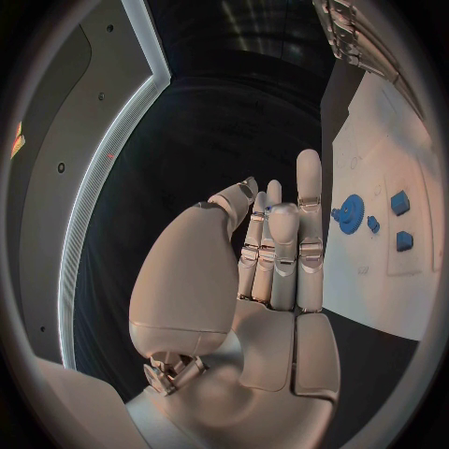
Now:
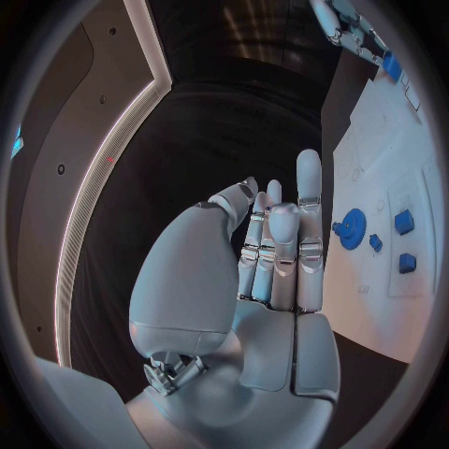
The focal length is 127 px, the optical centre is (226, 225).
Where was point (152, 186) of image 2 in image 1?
[153, 180]
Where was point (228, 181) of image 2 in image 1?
[229, 173]
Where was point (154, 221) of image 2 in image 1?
[156, 214]
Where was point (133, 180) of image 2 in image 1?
[134, 175]
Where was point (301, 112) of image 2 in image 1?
[301, 105]
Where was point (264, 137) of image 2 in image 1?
[264, 129]
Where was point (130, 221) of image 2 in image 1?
[132, 215]
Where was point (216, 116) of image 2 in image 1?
[216, 109]
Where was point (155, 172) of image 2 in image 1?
[156, 166]
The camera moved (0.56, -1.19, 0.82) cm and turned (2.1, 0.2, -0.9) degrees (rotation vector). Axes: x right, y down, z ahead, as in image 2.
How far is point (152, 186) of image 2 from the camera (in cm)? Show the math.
Match in image 1: (153, 180)
Lens distortion: too large to triangulate
Depth ≈ 73.5 cm
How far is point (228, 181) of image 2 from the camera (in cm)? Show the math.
Match in image 1: (229, 173)
Lens distortion: too large to triangulate
Depth ≈ 65.2 cm
